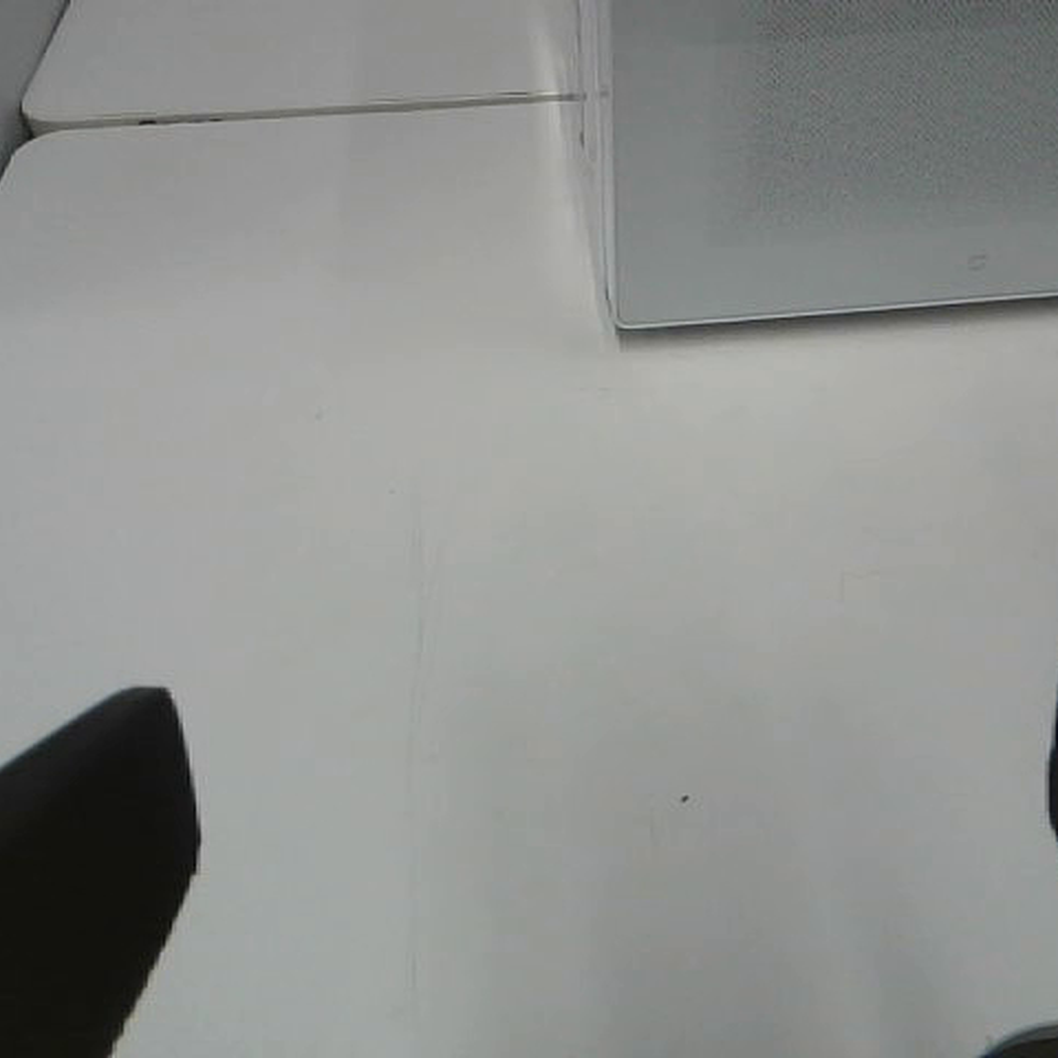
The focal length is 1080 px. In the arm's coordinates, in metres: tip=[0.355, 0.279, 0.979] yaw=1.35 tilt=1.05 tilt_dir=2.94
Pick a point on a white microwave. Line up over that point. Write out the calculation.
White microwave: at (796, 155)
Where the gripper would land: below the picture
Offset right in the picture ≈ 0.071 m
Offset up in the picture ≈ 0.352 m
Picture right, in the arm's axes = (cos(yaw), sin(yaw)) = (cos(1.35), sin(1.35)) = (0.219, 0.976)
Picture up, in the arm's axes = (-sin(yaw), cos(yaw)) = (-0.976, 0.219)
Move = offset right * picture right + offset up * picture up = 0.071 * (0.219, 0.976) + 0.352 * (-0.976, 0.219) = (-0.328, 0.146) m
Target = tip + move = (0.355, 0.279) + (-0.328, 0.146) = (0.027, 0.425) m
Length of the move = sqrt((-0.328)^2 + 0.146^2) = 0.359 m
Already lined up (within 0.02 m)? 0.359 >= 0.02, so no
